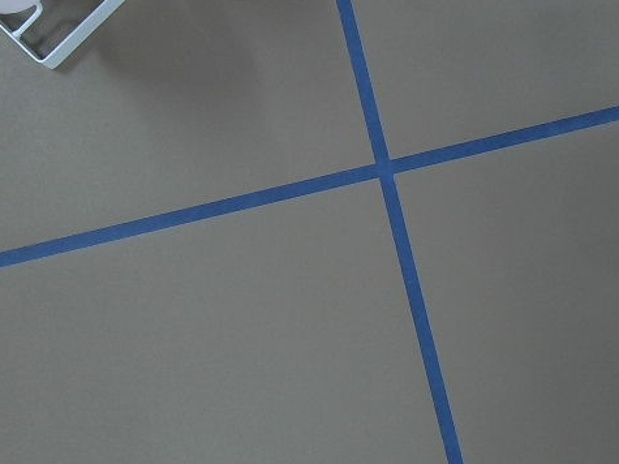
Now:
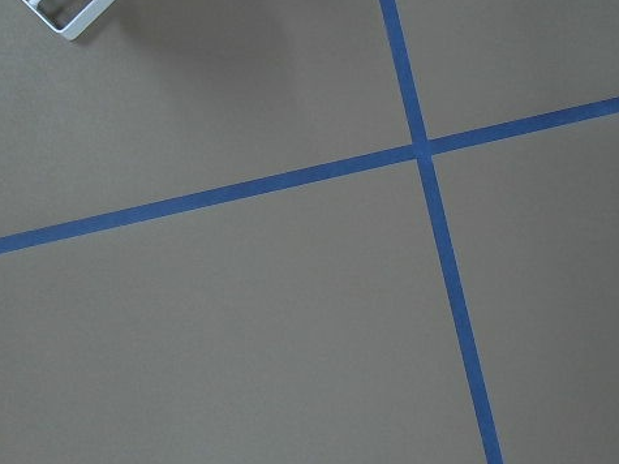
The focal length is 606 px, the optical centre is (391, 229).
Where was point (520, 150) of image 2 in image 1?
[477, 168]
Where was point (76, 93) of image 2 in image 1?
[56, 118]
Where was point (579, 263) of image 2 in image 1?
[533, 275]
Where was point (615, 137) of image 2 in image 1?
[566, 155]
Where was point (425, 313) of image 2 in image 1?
[388, 323]
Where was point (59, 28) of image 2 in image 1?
[40, 57]
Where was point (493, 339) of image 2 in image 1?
[453, 347]
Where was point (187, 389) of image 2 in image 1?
[162, 398]
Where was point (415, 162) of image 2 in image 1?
[377, 180]
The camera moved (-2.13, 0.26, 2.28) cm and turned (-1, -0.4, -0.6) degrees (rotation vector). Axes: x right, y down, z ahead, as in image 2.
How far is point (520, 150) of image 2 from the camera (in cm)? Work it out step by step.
Match in image 1: (477, 168)
Lens distortion: small
With the camera's turn undone = (477, 168) rotated by (1, 0.4, 0.6) degrees = (482, 158)
Disparity in x = 482 - 520 = -38 px
Pixels from centre = 482 - 391 = 91 px
Depth = (focal length · move right - pixels from centre · move ahead) / disparity = (606 · (-2.13) - 91 · 2.28) / (-38) = (-1290.78 - 207.48) / (-38) = -1498.26 / (-38) = 39.4 cm
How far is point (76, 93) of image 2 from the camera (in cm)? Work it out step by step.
Match in image 1: (56, 118)
Lens distortion: small
With the camera's turn undone = (56, 118) rotated by (1, 0.4, 0.6) degrees = (62, 104)
Disparity in x = 62 - 76 = -14 px
Pixels from centre = 62 - 391 = -329 px
Depth = (focal length · move right - pixels from centre · move ahead) / disparity = (606 · (-2.13) - (-329) · 2.28) / (-14) = (-1290.78 - (-750.12)) / (-14) = -540.66 / (-14) = 38.6 cm
